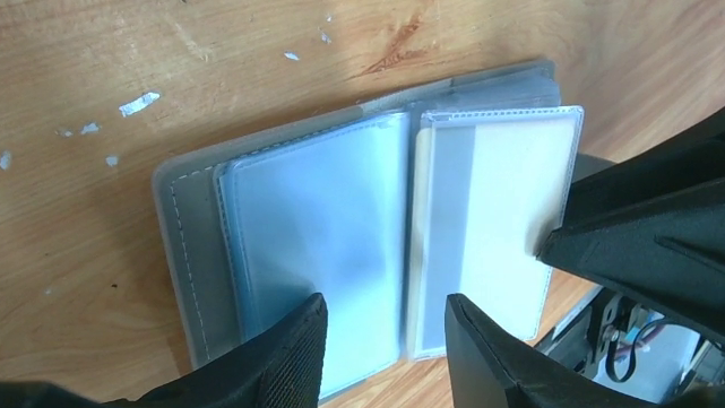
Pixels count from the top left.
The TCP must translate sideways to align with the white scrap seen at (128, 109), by 2.1 inches to the left.
